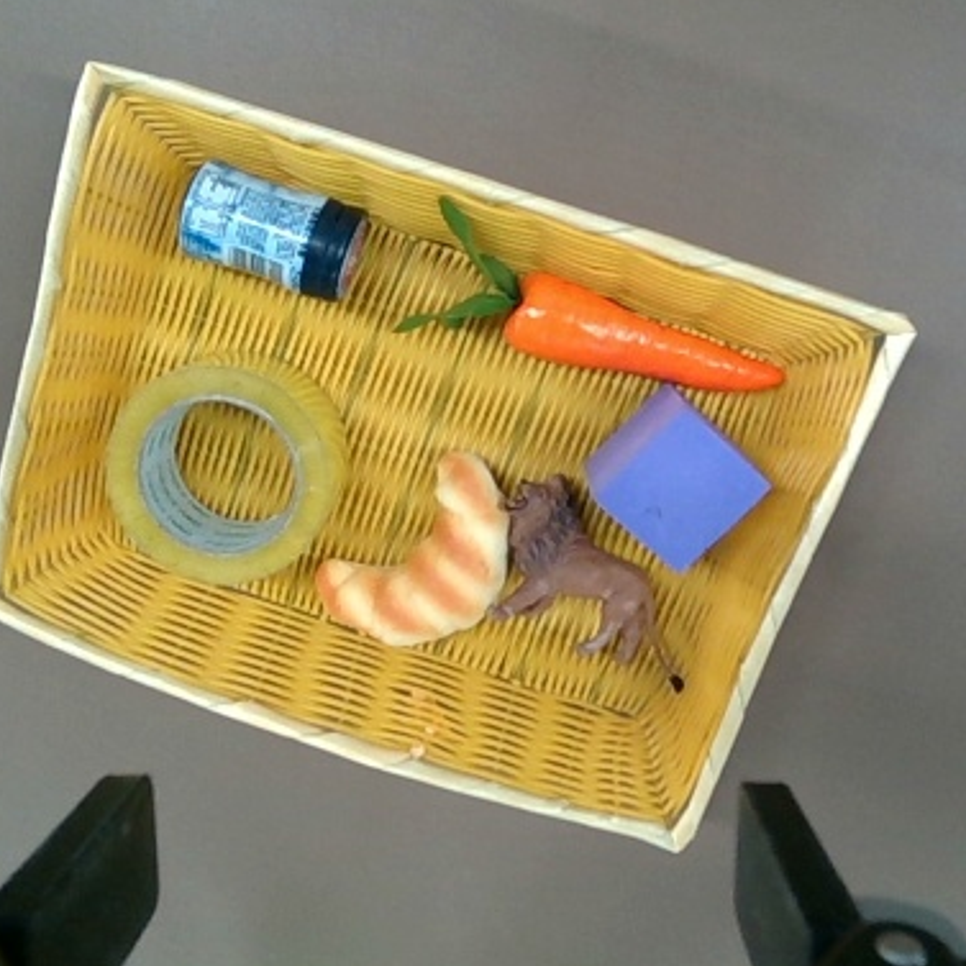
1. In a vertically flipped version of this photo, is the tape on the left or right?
Left.
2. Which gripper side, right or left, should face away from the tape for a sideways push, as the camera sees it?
Right.
